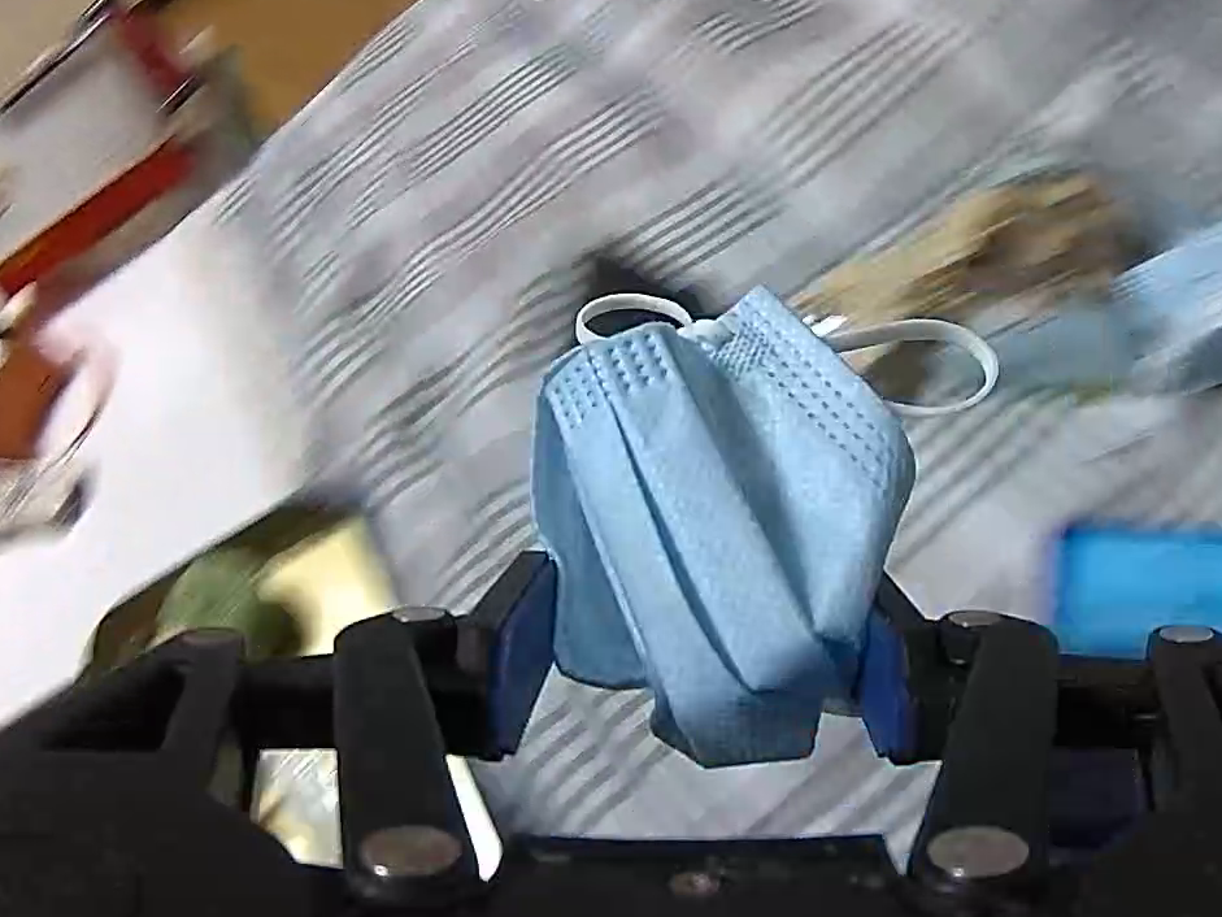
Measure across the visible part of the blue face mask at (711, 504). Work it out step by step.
Physical span ≈ 5.6 cm
Edge pixels: (629, 686), (797, 318)
Apparent span = √((797 − 629)² + (686 − 318)²) = 405 px
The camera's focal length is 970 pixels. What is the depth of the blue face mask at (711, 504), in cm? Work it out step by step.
Distance from the camera = focal length × physical span ÷ apparent span = 970 × 5.6 ÷ 405 = 13.4 cm
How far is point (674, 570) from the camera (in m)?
0.123
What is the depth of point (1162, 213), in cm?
39.6
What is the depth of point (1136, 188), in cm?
41.1
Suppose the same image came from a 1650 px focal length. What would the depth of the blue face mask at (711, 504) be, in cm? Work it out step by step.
Distance from the camera = focal length × physical span ÷ apparent span = 1650 × 5.6 ÷ 405 = 22.8 cm
